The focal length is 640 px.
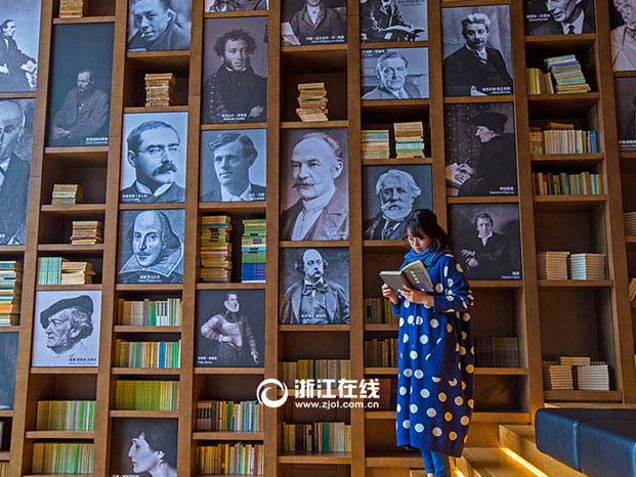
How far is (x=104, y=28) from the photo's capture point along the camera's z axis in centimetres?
448

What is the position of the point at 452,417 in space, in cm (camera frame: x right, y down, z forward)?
(62, 82, 294)

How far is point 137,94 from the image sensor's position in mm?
4675

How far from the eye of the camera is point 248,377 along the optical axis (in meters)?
4.33

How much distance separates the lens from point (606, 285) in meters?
3.95

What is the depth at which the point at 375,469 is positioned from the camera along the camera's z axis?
12.9ft

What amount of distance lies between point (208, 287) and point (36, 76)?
6.33 feet

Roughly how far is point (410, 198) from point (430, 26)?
3.83ft

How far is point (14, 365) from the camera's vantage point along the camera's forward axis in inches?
163

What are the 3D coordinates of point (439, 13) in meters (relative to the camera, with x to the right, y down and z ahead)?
(0.81, -1.49, 4.29)

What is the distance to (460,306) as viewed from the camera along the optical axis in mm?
2969

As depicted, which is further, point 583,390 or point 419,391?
point 583,390

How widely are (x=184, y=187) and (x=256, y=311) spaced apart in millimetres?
957

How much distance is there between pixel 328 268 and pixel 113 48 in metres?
2.14

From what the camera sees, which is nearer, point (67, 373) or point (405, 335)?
point (405, 335)

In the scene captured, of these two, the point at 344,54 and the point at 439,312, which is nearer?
the point at 439,312

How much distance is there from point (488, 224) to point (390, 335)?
3.12 ft

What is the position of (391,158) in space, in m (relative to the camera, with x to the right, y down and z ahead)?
(0.48, -0.52, 4.20)

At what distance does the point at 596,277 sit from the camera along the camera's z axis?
399 cm

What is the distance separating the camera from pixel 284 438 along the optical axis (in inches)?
158

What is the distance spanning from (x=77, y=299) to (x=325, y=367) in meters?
1.68
